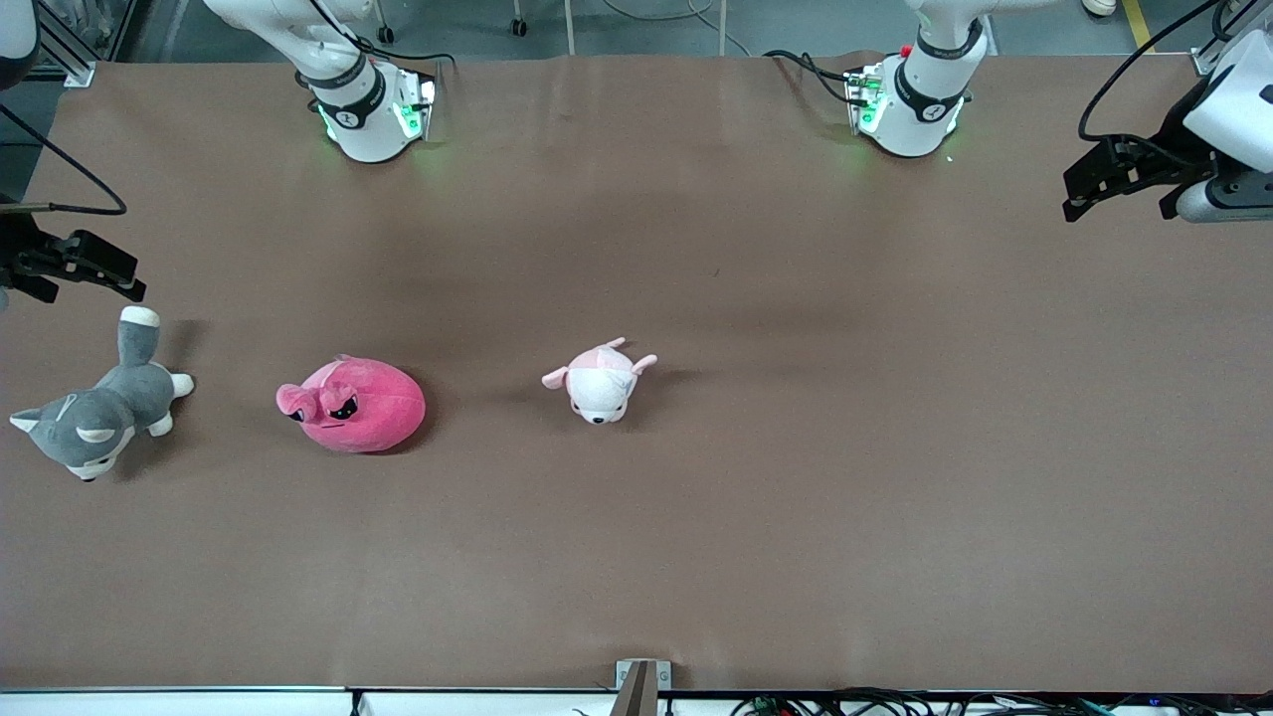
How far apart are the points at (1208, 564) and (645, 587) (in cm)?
85.6
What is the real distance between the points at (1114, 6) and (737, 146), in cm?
215.4
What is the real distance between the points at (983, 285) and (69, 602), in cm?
158.9
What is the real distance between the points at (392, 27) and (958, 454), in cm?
243.7
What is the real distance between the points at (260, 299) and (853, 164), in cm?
114.3
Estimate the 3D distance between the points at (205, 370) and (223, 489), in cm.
21.9
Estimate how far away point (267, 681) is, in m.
0.965
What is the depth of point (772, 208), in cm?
124.3
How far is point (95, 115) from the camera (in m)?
1.341
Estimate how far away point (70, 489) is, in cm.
106.7
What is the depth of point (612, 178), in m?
1.256
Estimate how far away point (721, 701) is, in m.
0.954
